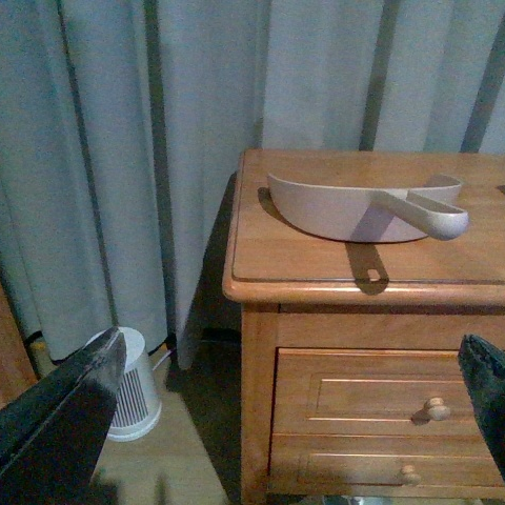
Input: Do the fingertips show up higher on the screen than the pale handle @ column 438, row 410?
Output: Yes.
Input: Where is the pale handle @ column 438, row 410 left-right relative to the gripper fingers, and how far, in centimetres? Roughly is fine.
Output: Looks like 20 cm right.
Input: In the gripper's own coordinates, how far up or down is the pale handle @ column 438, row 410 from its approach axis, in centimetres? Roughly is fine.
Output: Move the gripper 32 cm down.
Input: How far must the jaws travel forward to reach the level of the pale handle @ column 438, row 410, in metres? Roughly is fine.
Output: 0.25 m from the fingertips.
